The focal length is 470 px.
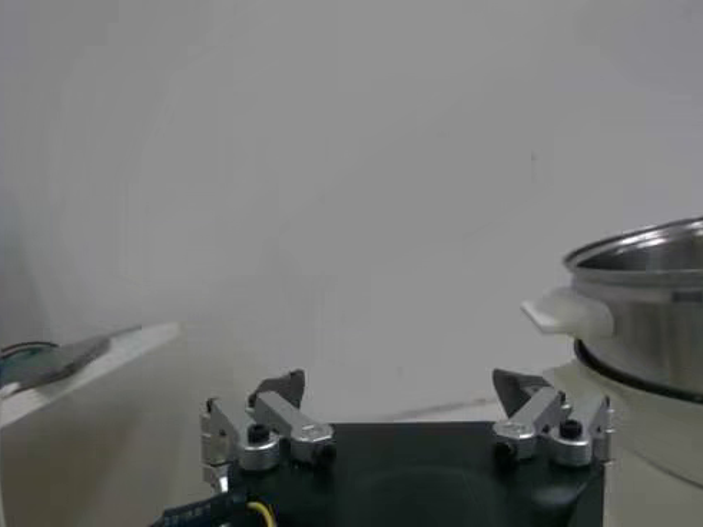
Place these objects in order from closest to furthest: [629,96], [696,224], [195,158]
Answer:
1. [696,224]
2. [629,96]
3. [195,158]

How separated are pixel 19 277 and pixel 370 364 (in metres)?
0.563

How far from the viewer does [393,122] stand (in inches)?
25.54

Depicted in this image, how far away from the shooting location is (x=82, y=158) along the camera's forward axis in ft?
2.364

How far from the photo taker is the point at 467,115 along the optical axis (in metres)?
0.633

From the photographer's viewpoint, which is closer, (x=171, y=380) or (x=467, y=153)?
(x=467, y=153)

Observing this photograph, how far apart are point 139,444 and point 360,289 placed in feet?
1.421

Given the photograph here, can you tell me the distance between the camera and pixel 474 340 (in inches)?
26.09

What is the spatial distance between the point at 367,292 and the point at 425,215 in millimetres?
138

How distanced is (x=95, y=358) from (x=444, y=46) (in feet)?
1.838

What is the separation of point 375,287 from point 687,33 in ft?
1.724

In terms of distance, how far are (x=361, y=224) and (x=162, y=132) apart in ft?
1.053

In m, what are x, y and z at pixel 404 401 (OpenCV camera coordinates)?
(0.079, 0.203, 0.686)

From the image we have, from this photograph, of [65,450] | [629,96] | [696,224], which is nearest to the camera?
[696,224]

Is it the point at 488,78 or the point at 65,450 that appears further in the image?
the point at 65,450

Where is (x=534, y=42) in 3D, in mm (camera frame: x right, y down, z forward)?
(243, -293, 610)

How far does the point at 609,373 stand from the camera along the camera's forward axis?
12.05 inches

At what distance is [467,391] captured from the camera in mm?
672

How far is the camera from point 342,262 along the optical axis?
679mm

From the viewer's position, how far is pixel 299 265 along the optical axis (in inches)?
27.11

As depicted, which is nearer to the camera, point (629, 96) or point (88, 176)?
point (629, 96)

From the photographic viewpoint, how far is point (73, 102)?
2.344 ft

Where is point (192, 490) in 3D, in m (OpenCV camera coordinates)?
(-0.250, 0.358, 0.749)
